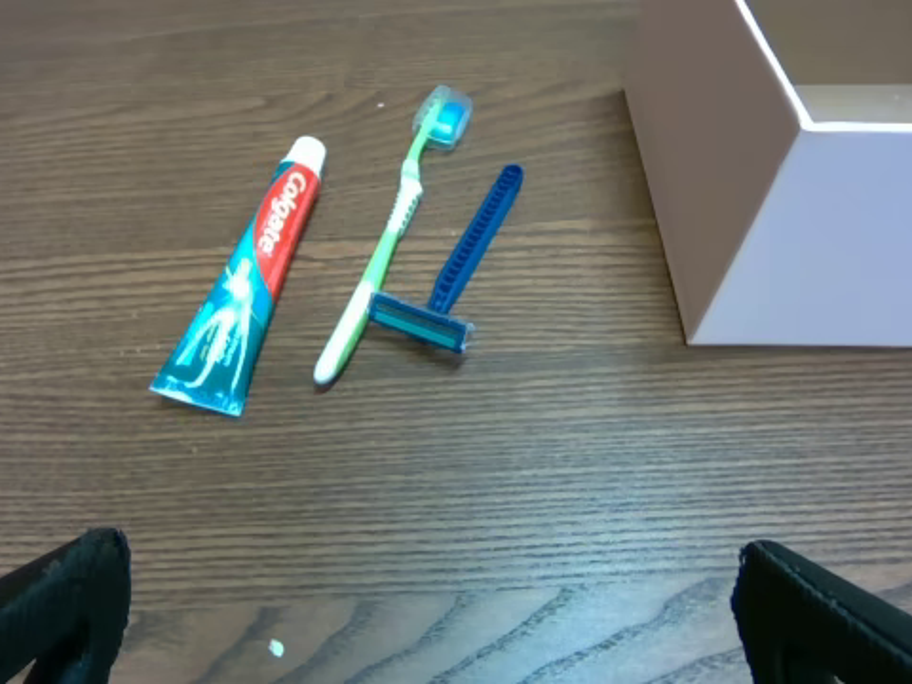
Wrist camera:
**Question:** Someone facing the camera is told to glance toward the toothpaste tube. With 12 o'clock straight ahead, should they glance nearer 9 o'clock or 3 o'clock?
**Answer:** 3 o'clock.

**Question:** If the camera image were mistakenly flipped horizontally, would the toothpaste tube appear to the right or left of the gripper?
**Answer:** Right.

